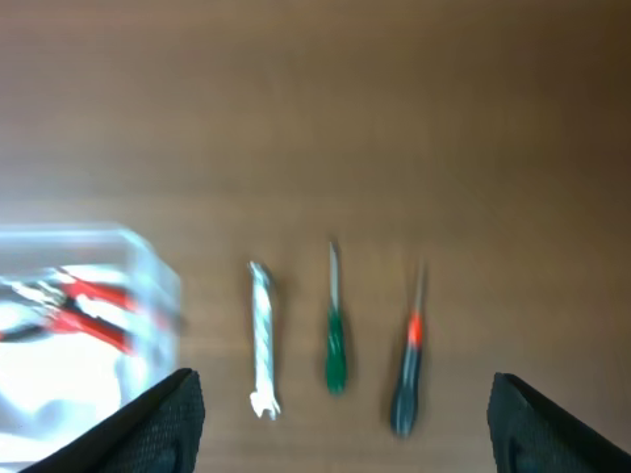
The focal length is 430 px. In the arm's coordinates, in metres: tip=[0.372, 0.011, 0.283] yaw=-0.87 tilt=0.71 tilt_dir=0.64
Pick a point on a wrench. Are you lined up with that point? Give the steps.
Wrench: pixel (262, 398)
Spot straight below the gripper: (327, 365)
Error right in the picture ≈ -0.055 m
Error up in the picture ≈ -0.028 m
Picture right, in the arm's axes = (cos(yaw), sin(yaw)) = (cos(-0.87), sin(-0.87)) = (0.645, -0.764)
Picture up, in the arm's axes = (-sin(yaw), cos(yaw)) = (0.764, 0.645)
Move = error right · picture right + error up · picture up = -0.055 · (0.645, -0.764) + (-0.028) · (0.764, 0.645) = (-0.057, 0.024) m
Goal = tip + move = (0.372, 0.011) + (-0.057, 0.024) = (0.315, 0.035) m
Length of the move = √((-0.057)² + 0.024²) = 0.062 m
Lined up (within 0.02 m)? 0.062 ≥ 0.02, so no
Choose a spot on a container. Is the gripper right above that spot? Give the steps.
Container: pixel (54, 296)
Spot straight below the gripper: (327, 365)
Error right in the picture ≈ -0.251 m
Error up in the picture ≈ 0.057 m
Picture right, in the arm's axes = (cos(yaw), sin(yaw)) = (cos(-0.87), sin(-0.87)) = (0.645, -0.764)
Picture up, in the arm's axes = (-sin(yaw), cos(yaw)) = (0.764, 0.645)
Move = error right · picture right + error up · picture up = -0.251 · (0.645, -0.764) + 0.057 · (0.764, 0.645) = (-0.118, 0.229) m
Goal = tip + move = (0.372, 0.011) + (-0.118, 0.229) = (0.254, 0.240) m
Length of the move = √((-0.118)² + 0.229²) = 0.258 m
Lined up (within 0.02 m)? 0.258 ≥ 0.02, so no
